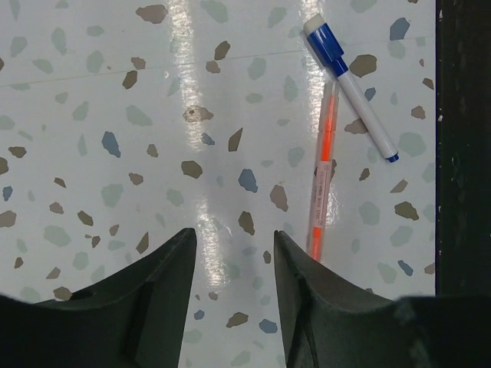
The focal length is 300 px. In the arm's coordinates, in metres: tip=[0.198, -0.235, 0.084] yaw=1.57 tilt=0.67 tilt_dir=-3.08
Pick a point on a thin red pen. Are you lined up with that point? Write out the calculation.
Thin red pen: at (322, 169)
Spot straight below the gripper: (242, 201)
Gap right in the image ≈ 0.057 m
Gap up in the image ≈ 0.025 m
Image right, in the arm's axes = (cos(yaw), sin(yaw)) = (cos(1.57), sin(1.57)) = (0.001, 1.000)
Image up, in the arm's axes = (-sin(yaw), cos(yaw)) = (-1.000, 0.001)
Move = gap right × image right + gap up × image up = 0.057 × (0.001, 1.000) + 0.025 × (-1.000, 0.001) = (-0.025, 0.057) m
Goal = tip + move = (0.198, -0.235) + (-0.025, 0.057) = (0.173, -0.178) m
Length of the move = √((-0.025)² + 0.057²) = 0.062 m
Lined up (within 0.02 m)? 0.062 ≥ 0.02, so no
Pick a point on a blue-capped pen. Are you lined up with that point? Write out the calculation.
Blue-capped pen: at (349, 73)
Spot straight below the gripper: (242, 201)
Gap right in the image ≈ 0.071 m
Gap up in the image ≈ 0.090 m
Image right, in the arm's axes = (cos(yaw), sin(yaw)) = (cos(1.57), sin(1.57)) = (0.001, 1.000)
Image up, in the arm's axes = (-sin(yaw), cos(yaw)) = (-1.000, 0.001)
Move = gap right × image right + gap up × image up = 0.071 × (0.001, 1.000) + 0.090 × (-1.000, 0.001) = (-0.090, 0.071) m
Goal = tip + move = (0.198, -0.235) + (-0.090, 0.071) = (0.108, -0.164) m
Length of the move = √((-0.090)² + 0.071²) = 0.115 m
Lined up (within 0.02 m)? 0.115 ≥ 0.02, so no
